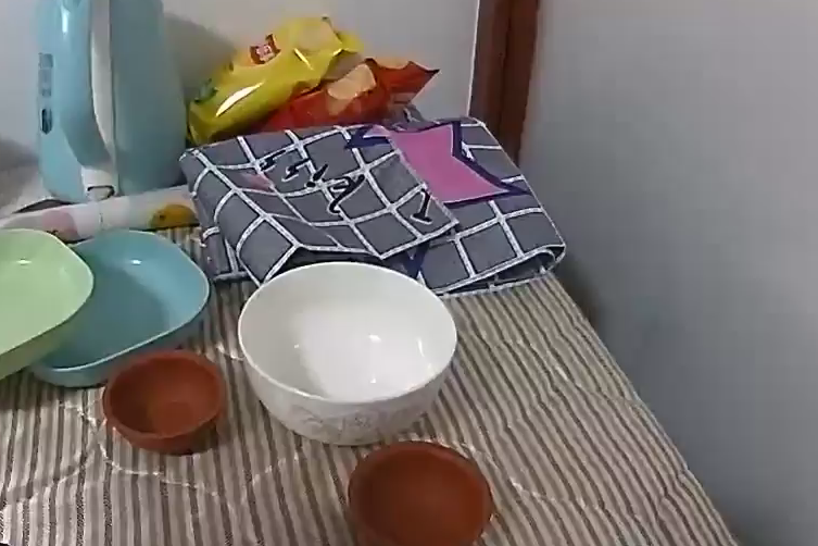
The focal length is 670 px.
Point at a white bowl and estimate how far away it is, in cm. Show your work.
Location: (348, 350)
Edges: (241, 353), (453, 353)
Size in pixels = 453 - 241 = 212 px
Real size ≈ 11.8 cm
Depth = focal length * real size / size in pixels = 670 * 11.8 / 212 = 37.3 cm
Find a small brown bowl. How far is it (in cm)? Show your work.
Location: (414, 498)
Edges: (348, 502), (492, 502)
Size in pixels = 492 - 348 = 144 px
Real size ≈ 7.2 cm
Depth = focal length * real size / size in pixels = 670 * 7.2 / 144 = 33.5 cm
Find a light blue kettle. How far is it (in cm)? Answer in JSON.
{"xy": [113, 106], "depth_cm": 51.7}
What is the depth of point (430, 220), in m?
0.506
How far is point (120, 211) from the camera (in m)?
0.534
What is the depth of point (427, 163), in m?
0.530
